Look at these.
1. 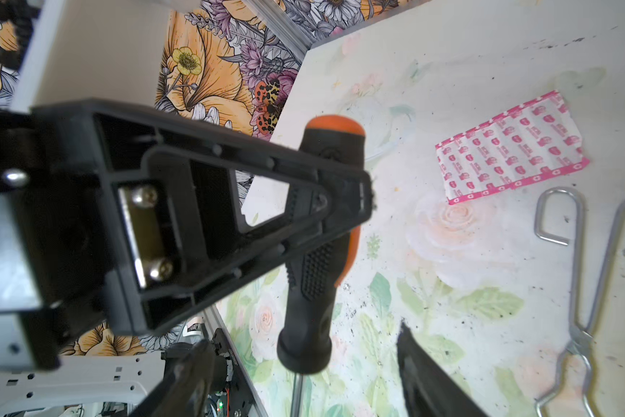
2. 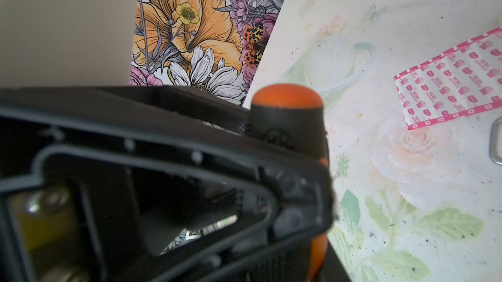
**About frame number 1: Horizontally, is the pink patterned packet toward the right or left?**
right

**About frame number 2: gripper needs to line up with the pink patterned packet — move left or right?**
right

